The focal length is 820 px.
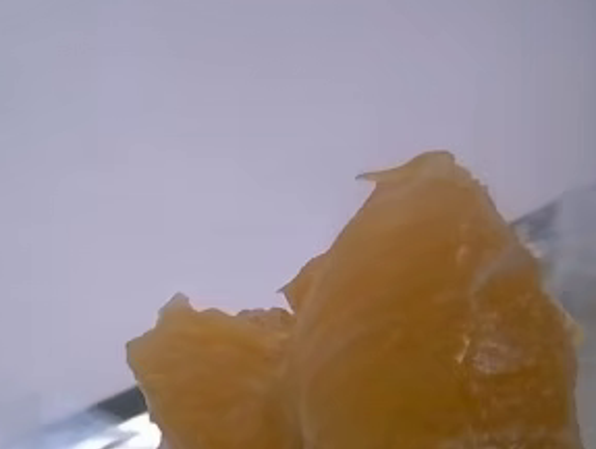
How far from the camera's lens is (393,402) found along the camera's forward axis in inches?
2.74

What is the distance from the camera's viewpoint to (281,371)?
0.087m

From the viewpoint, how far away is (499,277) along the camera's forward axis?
0.075 meters

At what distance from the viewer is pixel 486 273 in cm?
7.5

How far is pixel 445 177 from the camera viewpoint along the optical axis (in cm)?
8.5

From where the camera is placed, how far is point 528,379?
0.221 feet

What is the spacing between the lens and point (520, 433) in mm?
65

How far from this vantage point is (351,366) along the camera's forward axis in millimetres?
74

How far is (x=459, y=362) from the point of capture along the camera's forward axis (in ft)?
0.229
